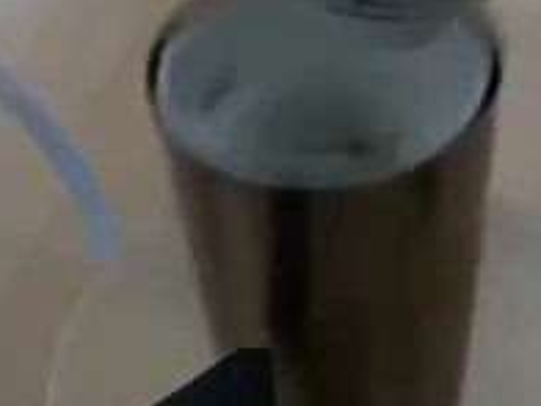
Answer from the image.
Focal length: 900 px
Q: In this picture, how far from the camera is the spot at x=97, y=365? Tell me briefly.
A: About 16.8 centimeters.
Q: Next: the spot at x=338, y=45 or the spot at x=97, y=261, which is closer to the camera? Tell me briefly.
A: The spot at x=338, y=45 is nearer.
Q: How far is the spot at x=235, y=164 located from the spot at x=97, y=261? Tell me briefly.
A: Approximately 10.7 centimeters.
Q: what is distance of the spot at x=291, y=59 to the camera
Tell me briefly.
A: About 9.0 centimeters from the camera.
